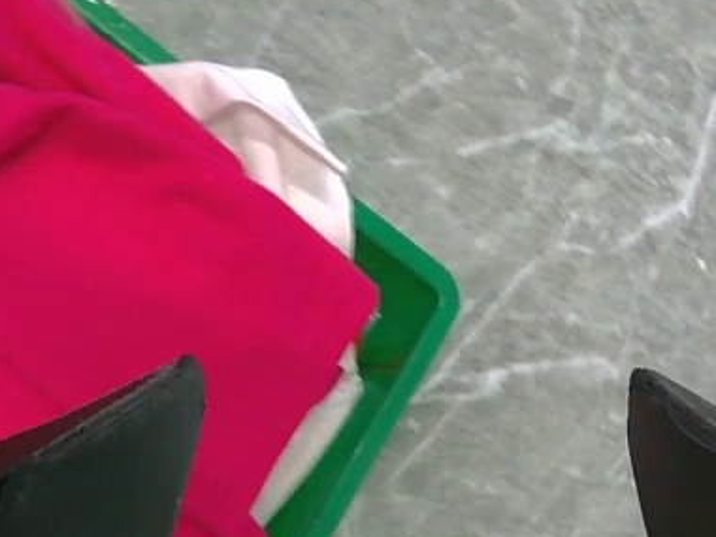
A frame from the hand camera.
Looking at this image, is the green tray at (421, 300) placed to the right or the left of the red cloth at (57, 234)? right
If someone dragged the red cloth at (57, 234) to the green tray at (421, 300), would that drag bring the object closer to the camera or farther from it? farther
